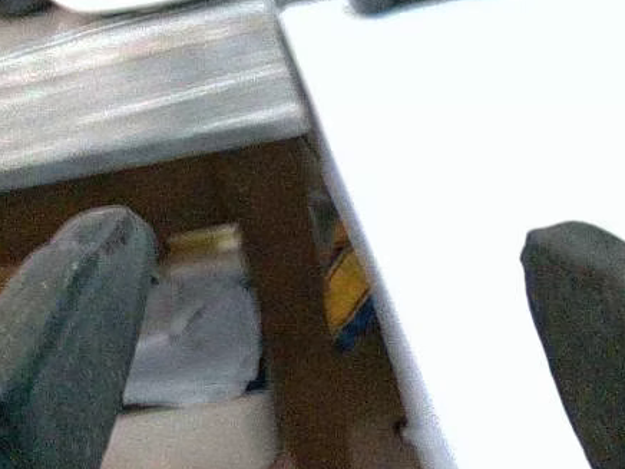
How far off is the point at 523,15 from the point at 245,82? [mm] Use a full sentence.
Going straight from the point at 245,82 to the point at 523,15 covers 246 mm.
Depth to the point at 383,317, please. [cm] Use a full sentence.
The point at 383,317 appears at a camera distance of 23.0 cm.
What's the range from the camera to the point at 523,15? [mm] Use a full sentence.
From the viewpoint of this photo, the point at 523,15 is 490 mm away.
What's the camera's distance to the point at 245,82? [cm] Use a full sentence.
From where the picture was taken, the point at 245,82 is about 43.0 cm away.
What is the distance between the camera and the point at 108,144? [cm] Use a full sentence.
Seen from the camera, the point at 108,144 lies at a depth of 36.9 cm.
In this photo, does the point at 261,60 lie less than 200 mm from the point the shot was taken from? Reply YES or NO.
NO
